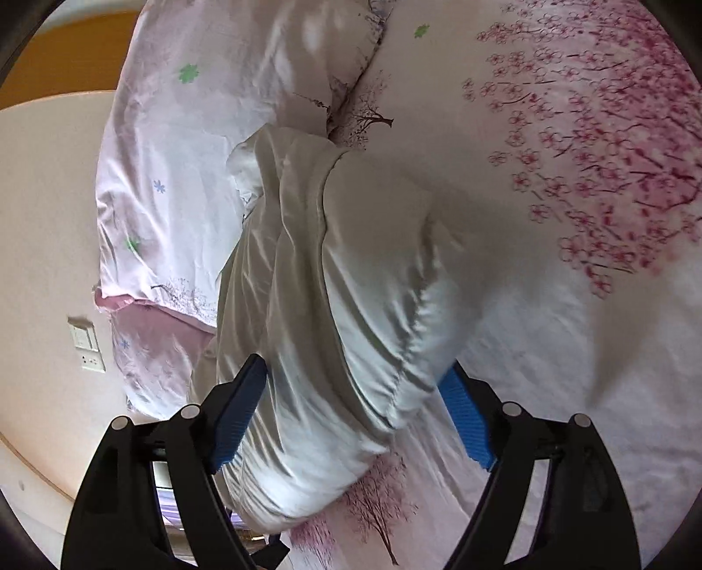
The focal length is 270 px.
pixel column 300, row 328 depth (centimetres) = 9.8
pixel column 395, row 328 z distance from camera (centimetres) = 8.2
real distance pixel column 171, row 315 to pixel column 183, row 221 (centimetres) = 26.6
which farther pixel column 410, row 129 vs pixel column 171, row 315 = pixel column 171, row 315
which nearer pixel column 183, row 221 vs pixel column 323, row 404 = pixel column 323, row 404
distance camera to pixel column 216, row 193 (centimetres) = 26.0
